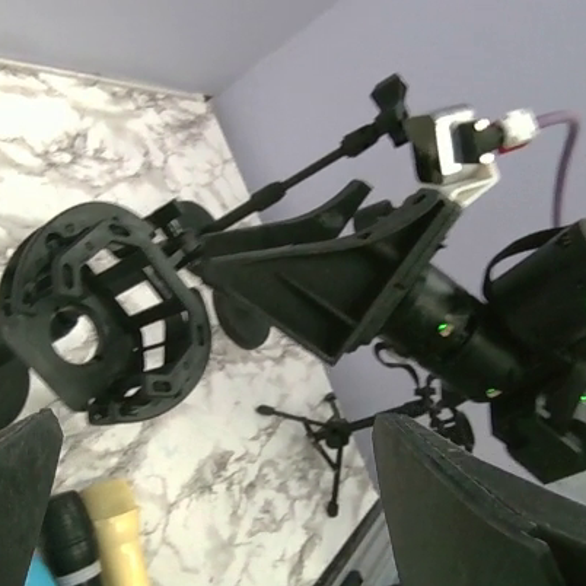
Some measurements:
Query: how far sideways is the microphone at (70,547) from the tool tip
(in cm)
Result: left 13.2 cm
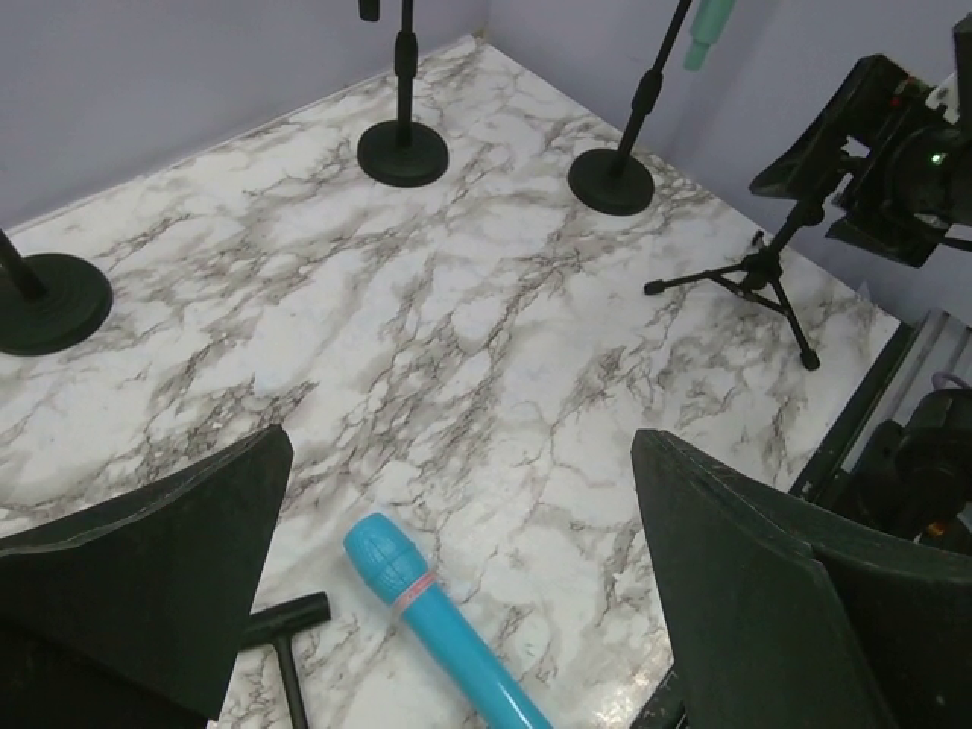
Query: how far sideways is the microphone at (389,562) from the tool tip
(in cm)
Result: left 6.5 cm
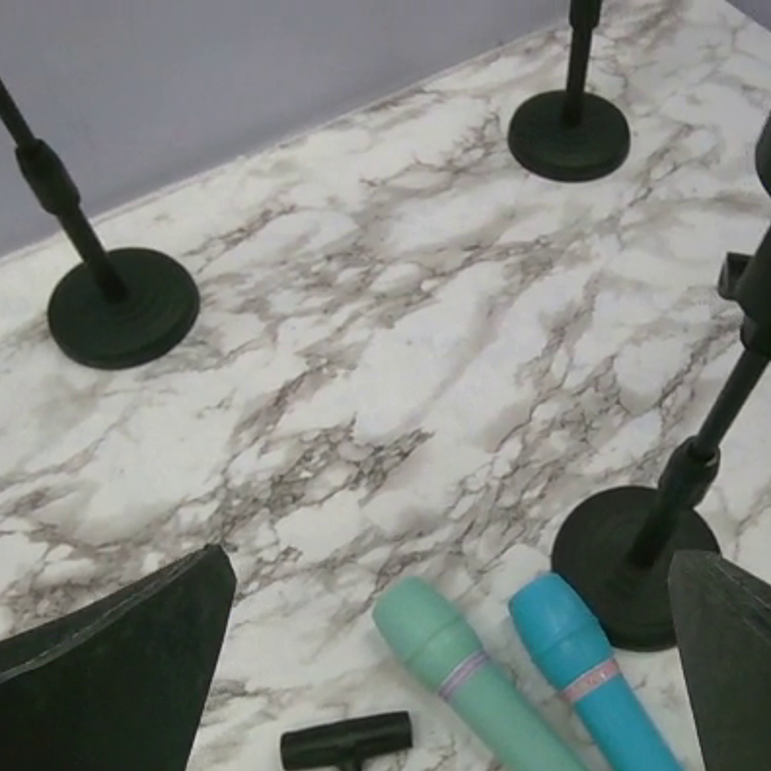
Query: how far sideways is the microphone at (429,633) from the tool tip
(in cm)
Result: left 2.7 cm
